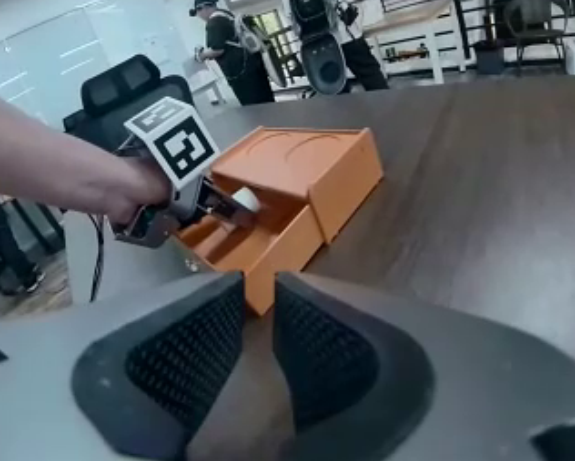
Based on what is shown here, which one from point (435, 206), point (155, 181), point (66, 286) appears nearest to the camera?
point (155, 181)

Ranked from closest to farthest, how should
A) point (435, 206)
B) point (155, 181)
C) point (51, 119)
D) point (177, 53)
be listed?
1. point (155, 181)
2. point (435, 206)
3. point (51, 119)
4. point (177, 53)

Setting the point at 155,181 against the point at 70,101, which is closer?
the point at 155,181

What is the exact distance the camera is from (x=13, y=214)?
7.656ft

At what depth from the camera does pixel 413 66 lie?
270.7 cm

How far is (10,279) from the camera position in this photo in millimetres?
2029

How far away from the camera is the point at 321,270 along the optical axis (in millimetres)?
333

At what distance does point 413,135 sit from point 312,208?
27.2cm

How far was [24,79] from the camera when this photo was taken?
82.61 inches

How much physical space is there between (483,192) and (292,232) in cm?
23.9

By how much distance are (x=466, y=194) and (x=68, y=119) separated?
3.762m

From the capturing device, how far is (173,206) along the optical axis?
11.04 inches

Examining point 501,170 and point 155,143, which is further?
point 501,170

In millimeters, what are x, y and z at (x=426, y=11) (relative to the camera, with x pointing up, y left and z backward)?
(1616, -1180, -1624)

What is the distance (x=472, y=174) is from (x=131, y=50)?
13.613ft

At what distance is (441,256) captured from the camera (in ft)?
0.927

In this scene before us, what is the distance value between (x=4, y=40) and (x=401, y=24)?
4337 millimetres

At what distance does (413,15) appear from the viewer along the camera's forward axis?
1.643 meters

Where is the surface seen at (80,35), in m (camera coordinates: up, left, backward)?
(2.335, 2.673, -2.327)

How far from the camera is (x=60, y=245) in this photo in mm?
2612

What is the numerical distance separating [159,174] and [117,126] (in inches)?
38.35

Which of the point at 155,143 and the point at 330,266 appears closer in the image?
the point at 155,143

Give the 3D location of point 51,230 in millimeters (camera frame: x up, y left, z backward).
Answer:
(-178, 2695, -2612)
